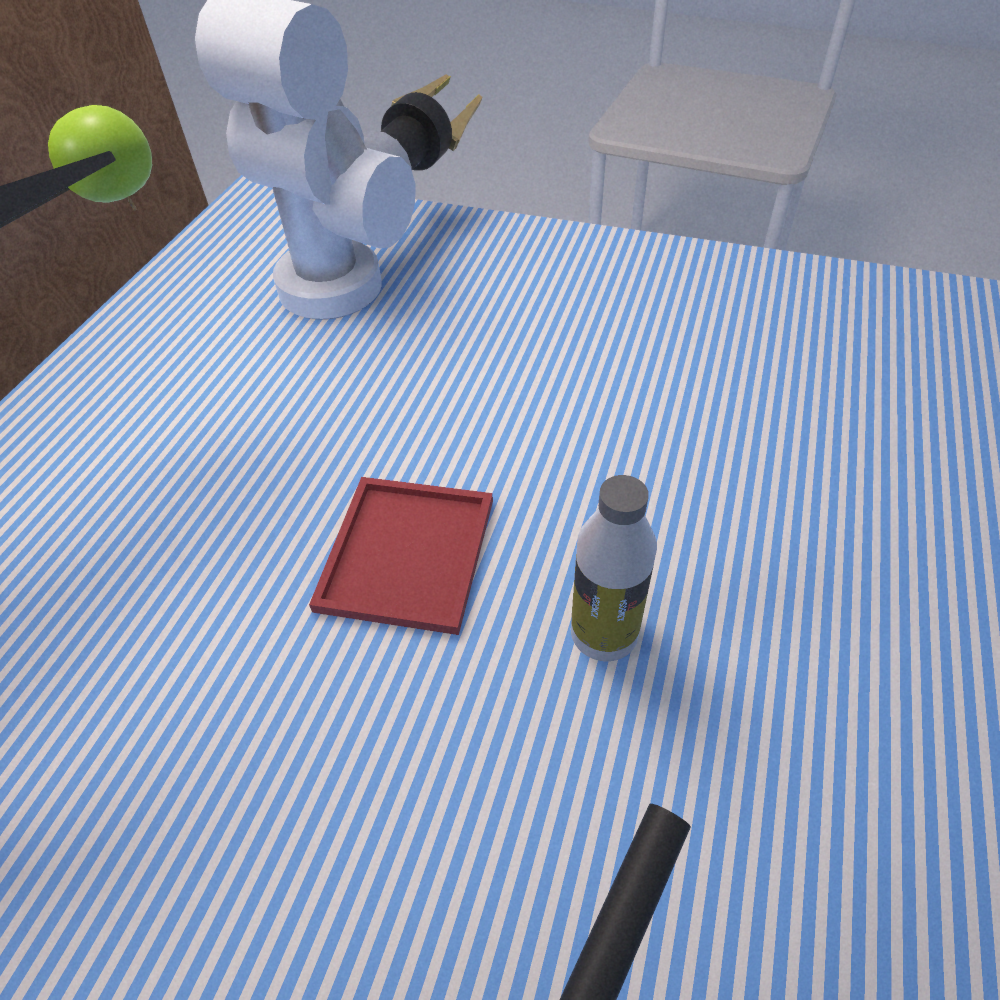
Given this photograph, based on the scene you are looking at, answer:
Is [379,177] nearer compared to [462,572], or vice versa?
[462,572]

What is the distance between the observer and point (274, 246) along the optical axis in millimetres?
970

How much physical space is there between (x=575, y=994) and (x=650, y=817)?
0.271 ft

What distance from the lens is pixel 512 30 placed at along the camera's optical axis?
3172 millimetres

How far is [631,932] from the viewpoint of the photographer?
1.140 ft

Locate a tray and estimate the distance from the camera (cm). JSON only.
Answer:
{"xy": [405, 555], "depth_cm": 64.9}

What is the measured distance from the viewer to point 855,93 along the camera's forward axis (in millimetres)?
2689

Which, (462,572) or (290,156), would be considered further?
(290,156)

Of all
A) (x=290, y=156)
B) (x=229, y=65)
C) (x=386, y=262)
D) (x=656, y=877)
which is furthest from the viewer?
(x=386, y=262)

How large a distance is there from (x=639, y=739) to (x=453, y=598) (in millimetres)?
181

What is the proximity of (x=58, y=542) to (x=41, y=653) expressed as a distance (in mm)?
113

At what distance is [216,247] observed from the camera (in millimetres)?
973

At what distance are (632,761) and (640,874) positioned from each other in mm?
177

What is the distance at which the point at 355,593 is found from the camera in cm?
62.6

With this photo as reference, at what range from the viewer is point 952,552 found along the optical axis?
0.637 metres

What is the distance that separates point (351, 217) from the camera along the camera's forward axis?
771mm

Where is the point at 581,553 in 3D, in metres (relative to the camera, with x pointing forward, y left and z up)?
(0.505, -0.054, -0.035)

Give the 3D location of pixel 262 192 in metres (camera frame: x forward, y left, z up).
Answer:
(1.059, 0.328, 0.424)
